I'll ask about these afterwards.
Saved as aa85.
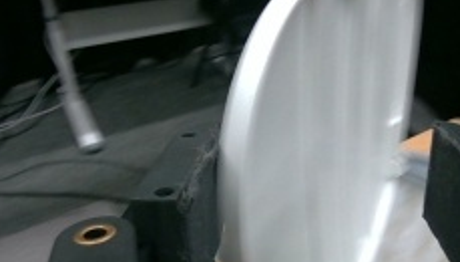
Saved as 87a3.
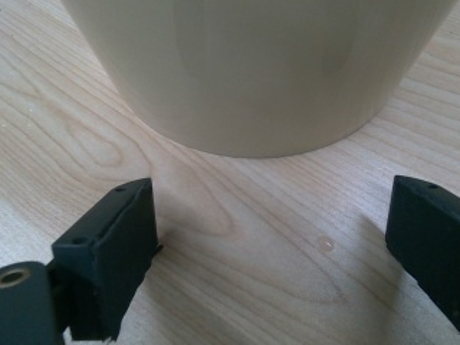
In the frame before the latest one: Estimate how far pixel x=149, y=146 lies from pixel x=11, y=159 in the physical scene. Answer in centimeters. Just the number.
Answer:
49
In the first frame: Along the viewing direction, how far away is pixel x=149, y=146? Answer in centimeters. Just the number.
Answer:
180
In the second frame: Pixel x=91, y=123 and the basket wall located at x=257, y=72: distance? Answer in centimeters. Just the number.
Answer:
8
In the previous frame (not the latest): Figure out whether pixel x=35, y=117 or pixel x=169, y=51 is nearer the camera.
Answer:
pixel x=35, y=117
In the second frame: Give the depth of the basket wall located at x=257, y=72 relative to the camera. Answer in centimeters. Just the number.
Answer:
8
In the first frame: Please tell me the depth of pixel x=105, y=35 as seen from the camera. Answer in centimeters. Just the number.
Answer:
196
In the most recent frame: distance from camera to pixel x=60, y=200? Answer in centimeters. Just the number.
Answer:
11
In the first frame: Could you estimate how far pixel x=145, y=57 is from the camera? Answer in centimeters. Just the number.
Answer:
232
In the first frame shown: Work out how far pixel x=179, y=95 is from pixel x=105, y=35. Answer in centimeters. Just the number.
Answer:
40
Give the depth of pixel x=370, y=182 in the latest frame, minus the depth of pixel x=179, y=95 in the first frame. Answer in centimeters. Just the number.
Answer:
-201
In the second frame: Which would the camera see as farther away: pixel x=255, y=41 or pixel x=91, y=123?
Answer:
pixel x=91, y=123
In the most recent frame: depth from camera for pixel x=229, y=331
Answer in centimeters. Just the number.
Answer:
9
